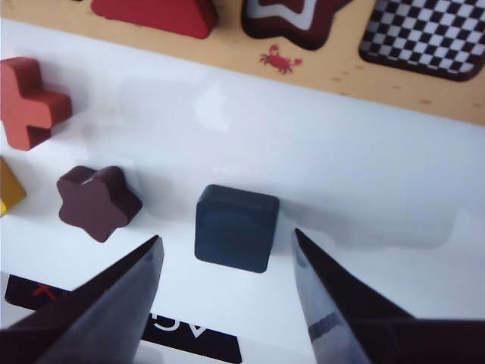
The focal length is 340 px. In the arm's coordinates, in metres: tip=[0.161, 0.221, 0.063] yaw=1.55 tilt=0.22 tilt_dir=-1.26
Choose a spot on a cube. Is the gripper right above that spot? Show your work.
Cube: at (236, 227)
Going straight down, the gripper lands at: (228, 236)
Error right in the image ~ 0.003 m
Error up in the image ~ 0.005 m
Image right, in the arm's axes = (cos(yaw), sin(yaw)) = (cos(1.55), sin(1.55)) = (0.021, 1.000)
Image up, in the arm's axes = (-sin(yaw), cos(yaw)) = (-1.000, 0.021)
Move = error right * image right + error up * image up = 0.003 * (0.021, 1.000) + 0.005 * (-1.000, 0.021) = (-0.005, 0.003) m
Goal = tip + move = (0.161, 0.221) + (-0.005, 0.003) = (0.156, 0.224) m
Distance to move = sqrt((-0.005)**2 + 0.003**2) = 0.006 m
Lined up (within 0.02 m)? 0.006 < 0.02, so yes
